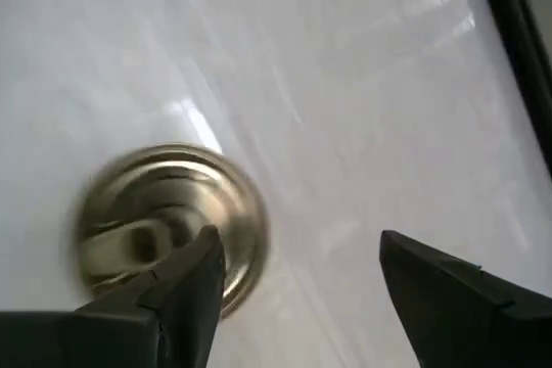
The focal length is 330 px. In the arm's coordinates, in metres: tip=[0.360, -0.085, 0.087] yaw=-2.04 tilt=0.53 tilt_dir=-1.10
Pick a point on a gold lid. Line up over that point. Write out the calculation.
Gold lid: pixel (240, 221)
Going straight down, the gripper lands at: (242, 225)
Error right in the image: about -0.001 m
Error up in the image: about 0.002 m
Image right, in the arm's axes = (cos(yaw), sin(yaw)) = (cos(-2.04), sin(-2.04)) = (-0.452, -0.892)
Image up, in the arm's axes = (-sin(yaw), cos(yaw)) = (0.892, -0.452)
Move = error right * image right + error up * image up = -0.001 * (-0.452, -0.892) + 0.002 * (0.892, -0.452) = (0.002, 0.000) m
Target = tip + move = (0.360, -0.085) + (0.002, 0.000) = (0.362, -0.085) m
Distance to move = sqrt(0.002^2 + 0.000^2) = 0.002 m
Lined up before moving (within 0.02 m)? 0.002 < 0.02, so yes
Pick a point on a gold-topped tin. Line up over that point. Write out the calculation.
Gold-topped tin: pixel (148, 230)
Going straight down, the gripper lands at: (242, 225)
Error right in the image: about -0.054 m
Error up in the image: about -0.003 m
Image right, in the arm's axes = (cos(yaw), sin(yaw)) = (cos(-2.04), sin(-2.04)) = (-0.452, -0.892)
Image up, in the arm's axes = (-sin(yaw), cos(yaw)) = (0.892, -0.452)
Move = error right * image right + error up * image up = -0.054 * (-0.452, -0.892) + (-0.003) * (0.892, -0.452) = (0.022, 0.050) m
Target = tip + move = (0.360, -0.085) + (0.022, 0.050) = (0.382, -0.035) m
Distance to move = sqrt(0.022^2 + 0.050^2) = 0.055 m
Lined up before moving (within 0.02 m)? 0.055 >= 0.02, so no
